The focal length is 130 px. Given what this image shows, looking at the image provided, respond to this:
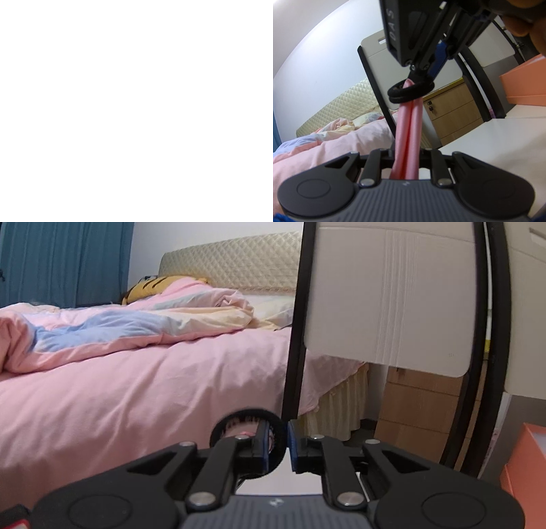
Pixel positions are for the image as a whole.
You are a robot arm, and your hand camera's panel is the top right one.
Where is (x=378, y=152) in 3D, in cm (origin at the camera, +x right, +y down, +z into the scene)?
(-2.4, 3.2, 9.7)

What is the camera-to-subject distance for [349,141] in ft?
0.95

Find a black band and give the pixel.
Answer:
(411, 93)

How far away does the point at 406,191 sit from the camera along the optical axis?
0.05 meters

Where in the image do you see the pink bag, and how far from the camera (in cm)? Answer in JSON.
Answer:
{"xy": [408, 129], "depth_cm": 11.1}

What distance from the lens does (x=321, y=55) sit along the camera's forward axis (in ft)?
5.04

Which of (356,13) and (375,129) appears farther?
(356,13)

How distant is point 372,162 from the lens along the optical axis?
8.0cm

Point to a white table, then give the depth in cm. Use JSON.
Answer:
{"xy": [497, 142], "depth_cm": 24.7}

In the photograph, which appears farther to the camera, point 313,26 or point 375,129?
point 313,26

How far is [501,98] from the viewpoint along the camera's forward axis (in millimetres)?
481

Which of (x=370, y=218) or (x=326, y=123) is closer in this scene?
(x=370, y=218)

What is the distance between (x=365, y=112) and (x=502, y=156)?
1285mm

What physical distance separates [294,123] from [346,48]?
1579 millimetres

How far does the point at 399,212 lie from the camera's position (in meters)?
0.04

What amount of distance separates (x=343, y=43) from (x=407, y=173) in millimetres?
1927

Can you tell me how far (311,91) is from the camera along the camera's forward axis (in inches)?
61.55

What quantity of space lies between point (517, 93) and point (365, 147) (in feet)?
1.71

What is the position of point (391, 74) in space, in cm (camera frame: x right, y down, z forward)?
(-6.4, -13.1, 46.3)

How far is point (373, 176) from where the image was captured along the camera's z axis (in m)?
0.06
